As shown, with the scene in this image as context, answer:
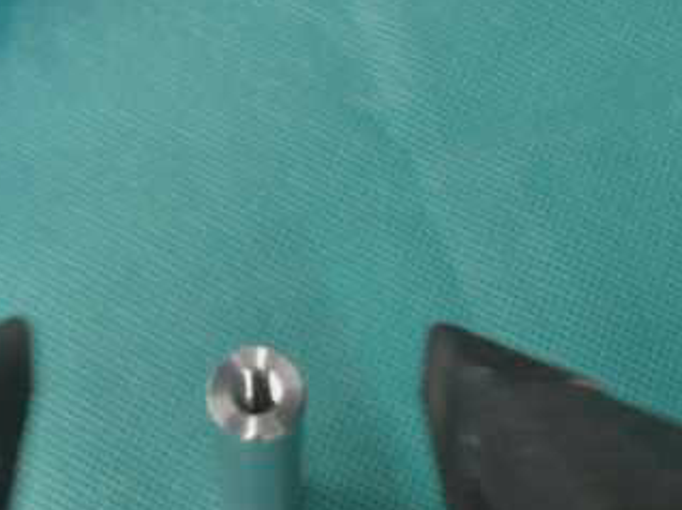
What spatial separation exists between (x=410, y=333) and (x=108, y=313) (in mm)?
48

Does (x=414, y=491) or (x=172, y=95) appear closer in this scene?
(x=414, y=491)

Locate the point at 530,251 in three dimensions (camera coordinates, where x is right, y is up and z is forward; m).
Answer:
(0.030, 0.000, 0.228)

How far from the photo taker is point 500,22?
0.818ft

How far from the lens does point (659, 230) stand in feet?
0.76

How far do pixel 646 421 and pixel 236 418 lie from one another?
0.179 feet

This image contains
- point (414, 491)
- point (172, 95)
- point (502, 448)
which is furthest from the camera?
point (172, 95)

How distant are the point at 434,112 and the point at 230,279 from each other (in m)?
0.05

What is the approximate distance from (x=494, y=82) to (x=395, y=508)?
0.08 meters

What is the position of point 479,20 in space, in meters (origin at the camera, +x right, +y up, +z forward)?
(0.024, 0.041, 0.249)

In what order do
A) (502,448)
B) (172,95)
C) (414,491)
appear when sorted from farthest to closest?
(172,95) → (414,491) → (502,448)

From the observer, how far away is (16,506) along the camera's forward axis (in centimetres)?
20.5

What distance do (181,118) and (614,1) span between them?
0.08m

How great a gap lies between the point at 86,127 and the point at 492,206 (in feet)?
0.23

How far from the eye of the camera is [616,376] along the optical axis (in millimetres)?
218

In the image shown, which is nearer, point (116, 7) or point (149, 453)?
point (149, 453)

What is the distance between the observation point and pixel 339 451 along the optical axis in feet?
0.69

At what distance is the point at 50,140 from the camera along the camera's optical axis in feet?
0.77

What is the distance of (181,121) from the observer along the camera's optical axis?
238mm

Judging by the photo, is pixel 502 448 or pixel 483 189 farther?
pixel 483 189

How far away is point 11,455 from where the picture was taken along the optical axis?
14.4 centimetres

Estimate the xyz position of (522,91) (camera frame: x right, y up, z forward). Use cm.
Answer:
(3.1, 2.8, 24.3)

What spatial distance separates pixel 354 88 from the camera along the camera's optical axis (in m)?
0.24
